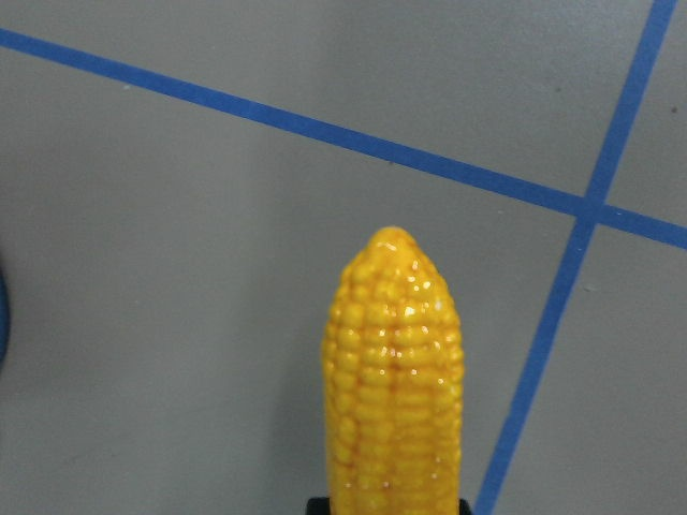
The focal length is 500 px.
distance from camera to the spot at pixel (x=229, y=406)? Tell me briefly. The spot at pixel (x=229, y=406) sits about 29.6 cm away.
The spot at pixel (x=41, y=323) — depth? Tell me briefly. I'd estimate 31.1 cm.
Can you measure the spot at pixel (x=41, y=323) to the spot at pixel (x=229, y=406)? Tell me briefly. About 13.1 cm apart.
Tell me how far into the scene the spot at pixel (x=616, y=422) sits, measured from the camera. Tell me briefly. Around 25.8 cm.
Compared to the spot at pixel (x=351, y=346), how much farther from the lens is the spot at pixel (x=329, y=19)? Tell me briefly. My estimate is 12.8 cm.
How far from the camera would you say the spot at pixel (x=50, y=372) is? Tell me briefly. Looks like 31.2 cm.
Give me the range from the camera to the spot at pixel (x=13, y=238). Tell me briefly. Around 31.1 cm.
how far between the spot at pixel (x=351, y=346) and the spot at pixel (x=50, y=372)
Tell me briefly. I get 26.0 cm.
